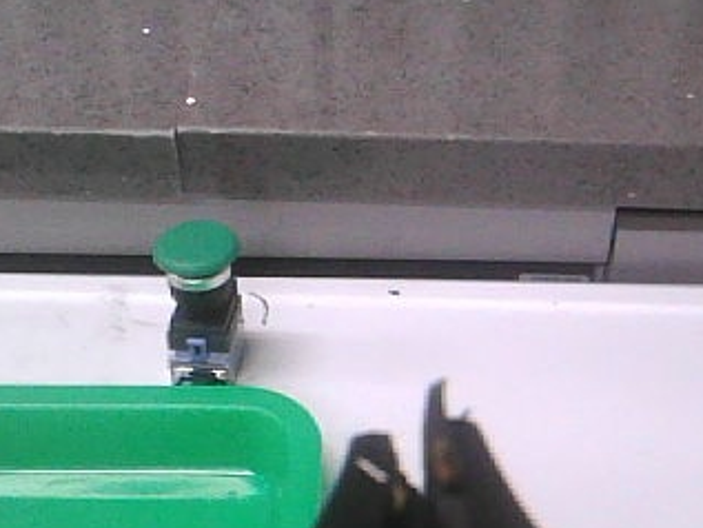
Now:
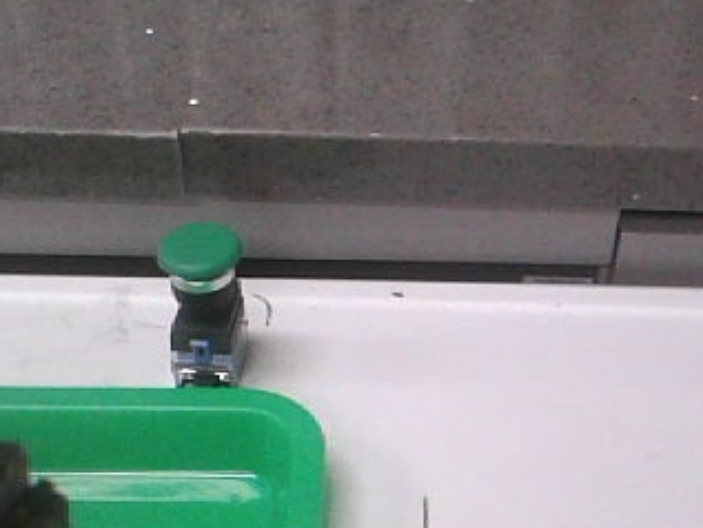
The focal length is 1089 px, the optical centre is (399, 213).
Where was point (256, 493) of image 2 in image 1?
[253, 490]
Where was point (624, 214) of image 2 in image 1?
[620, 212]
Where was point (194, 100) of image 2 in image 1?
[190, 99]
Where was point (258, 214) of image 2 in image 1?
[255, 212]
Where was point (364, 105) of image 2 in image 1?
[361, 103]
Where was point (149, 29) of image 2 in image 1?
[146, 29]
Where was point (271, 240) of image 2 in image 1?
[269, 239]
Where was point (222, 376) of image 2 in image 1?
[219, 374]
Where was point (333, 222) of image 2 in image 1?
[330, 221]
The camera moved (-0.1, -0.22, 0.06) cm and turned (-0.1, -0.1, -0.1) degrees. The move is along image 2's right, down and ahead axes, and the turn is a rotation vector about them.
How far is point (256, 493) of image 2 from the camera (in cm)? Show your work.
In image 1: (253, 490)
Lens distortion: small
With the camera's turn undone = (253, 490) rotated by (0.1, 0.1, 0.1) degrees = (255, 488)
Shift in y = 488 − 493 = -5 px, too small to triangulate
Estimated depth ≈ 46.7 cm
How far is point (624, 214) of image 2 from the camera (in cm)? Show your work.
In image 1: (620, 212)
Lens distortion: small
With the camera's turn undone = (620, 212) rotated by (0.1, 0.1, 0.1) degrees = (622, 210)
Shift in y = 210 − 214 = -4 px, too small to triangulate
Estimated depth ≈ 57.2 cm
